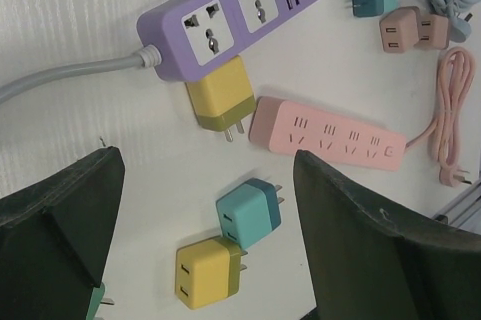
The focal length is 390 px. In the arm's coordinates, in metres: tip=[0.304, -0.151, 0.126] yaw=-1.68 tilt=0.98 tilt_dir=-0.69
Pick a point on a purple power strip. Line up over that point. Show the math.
Purple power strip: pixel (204, 27)
Spot straight below the gripper: (89, 118)
Error right in the picture ~ 0.065 m
Error up in the picture ~ 0.057 m
Picture right, in the arm's axes = (cos(yaw), sin(yaw)) = (cos(-1.68), sin(-1.68)) = (-0.109, -0.994)
Picture up, in the arm's axes = (-sin(yaw), cos(yaw)) = (0.994, -0.109)
Move = error right * picture right + error up * picture up = 0.065 * (-0.109, -0.994) + 0.057 * (0.994, -0.109) = (0.050, -0.071) m
Target = tip + move = (0.304, -0.151) + (0.050, -0.071) = (0.354, -0.222) m
Length of the move = sqrt(0.050**2 + (-0.071)**2) = 0.087 m
Lined up already (within 0.02 m)? 0.087 >= 0.02, so no
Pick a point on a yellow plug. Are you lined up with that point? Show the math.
Yellow plug: pixel (221, 98)
Spot straight below the gripper: (89, 118)
Error right in the picture ~ 0.083 m
Error up in the picture ~ 0.010 m
Picture right, in the arm's axes = (cos(yaw), sin(yaw)) = (cos(-1.68), sin(-1.68)) = (-0.109, -0.994)
Picture up, in the arm's axes = (-sin(yaw), cos(yaw)) = (0.994, -0.109)
Move = error right * picture right + error up * picture up = 0.083 * (-0.109, -0.994) + 0.010 * (0.994, -0.109) = (0.001, -0.084) m
Target = tip + move = (0.304, -0.151) + (0.001, -0.084) = (0.305, -0.235) m
Length of the move = sqrt(0.001**2 + (-0.084)**2) = 0.084 m
Lined up (within 0.02 m)? 0.084 >= 0.02, so no
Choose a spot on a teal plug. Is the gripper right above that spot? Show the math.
Teal plug: pixel (248, 210)
Spot straight below the gripper: (89, 118)
Error right in the picture ~ 0.114 m
Error up in the picture ~ -0.080 m
Picture right, in the arm's axes = (cos(yaw), sin(yaw)) = (cos(-1.68), sin(-1.68)) = (-0.109, -0.994)
Picture up, in the arm's axes = (-sin(yaw), cos(yaw)) = (0.994, -0.109)
Move = error right * picture right + error up * picture up = 0.114 * (-0.109, -0.994) + (-0.080) * (0.994, -0.109) = (-0.092, -0.105) m
Target = tip + move = (0.304, -0.151) + (-0.092, -0.105) = (0.212, -0.256) m
Length of the move = sqrt((-0.092)**2 + (-0.105)**2) = 0.140 m
Lined up (within 0.02 m)? 0.140 >= 0.02, so no
